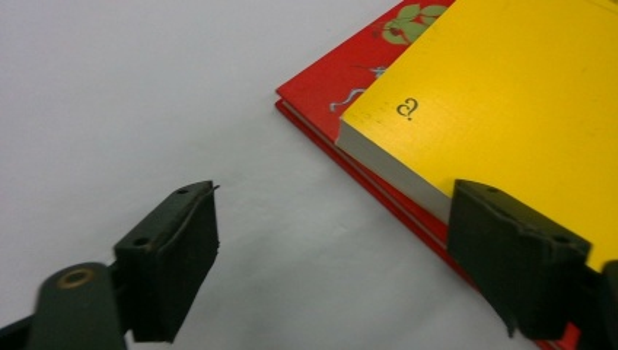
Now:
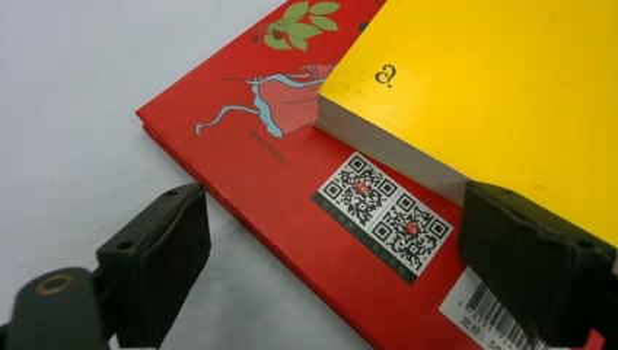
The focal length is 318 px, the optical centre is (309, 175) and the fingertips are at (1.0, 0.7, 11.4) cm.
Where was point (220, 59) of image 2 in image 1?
[347, 48]
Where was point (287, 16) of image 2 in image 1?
[401, 16]
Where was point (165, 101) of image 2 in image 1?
[302, 81]
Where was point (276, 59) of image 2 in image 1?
[394, 51]
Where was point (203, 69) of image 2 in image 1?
[331, 56]
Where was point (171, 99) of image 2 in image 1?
[307, 80]
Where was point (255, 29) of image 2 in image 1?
[374, 26]
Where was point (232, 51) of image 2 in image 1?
[356, 43]
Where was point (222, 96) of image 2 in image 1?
[350, 81]
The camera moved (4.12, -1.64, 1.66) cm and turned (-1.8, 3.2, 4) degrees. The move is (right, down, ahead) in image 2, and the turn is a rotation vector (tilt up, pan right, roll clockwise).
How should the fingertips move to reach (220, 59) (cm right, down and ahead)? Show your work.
Match in image 1: (347, 48)
Lens distortion: small
Corrected for the turn = (347, 48) rotated by (1.8, -3.2, -4) degrees = (320, 35)
Parallax in x = 320 − 220 = 100 px
Pixels from centre = 320 − 309 = 11 px
Depth = (focal length × move right − pixels from centre × move ahead) ÷ parallax = (318 × 4.12 − 11 × 1.66) ÷ 100 = (1310.16 − 18.26) ÷ 100 = 1291.9 ÷ 100 = 12.9 cm
Right of the camera = (x − centre x) × depth ÷ focal length = (220 − 309) × 12.9 ÷ 318 = -3.6 cm
Down from the camera = (y − centre y) × depth ÷ focal length = (59 − 175) × 12.9 ÷ 318 = -4.7 cm
Offset = (right, down, depth) − fingertips = (-3.6, -4.7, 12.9) − (1.0, 0.7, 11.4) = (-4.6, -5.4, 1.5) cm
Would the fingertips close on that exact spot? no
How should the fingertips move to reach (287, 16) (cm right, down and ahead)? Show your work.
Match in image 1: (401, 16)
Lens distortion: small
Corrected for the turn = (401, 16) rotated by (1.8, -3.2, -4) degrees = (372, 0)
Parallax in x = 372 − 287 = 85 px
Pixels from centre = 372 − 309 = 63 px
Depth = (focal length × move right − pixels from centre × move ahead) ÷ parallax = (318 × 4.12 − 63 × 1.66) ÷ 85 = (1310.16 − 104.58) ÷ 85 = 1205.58 ÷ 85 = 14.2 cm
Right of the camera = (x − centre x) × depth ÷ focal length = (287 − 309) × 14.2 ÷ 318 = -1.0 cm
Down from the camera = (y − centre y) × depth ÷ focal length = (16 − 175) × 14.2 ÷ 318 = -7.1 cm
Offset = (right, down, depth) − fingertips = (-1.0, -7.1, 14.2) − (1.0, 0.7, 11.4) = (-2.0, -7.8, 2.8) cm
Would the fingertips close on that exact spot? no
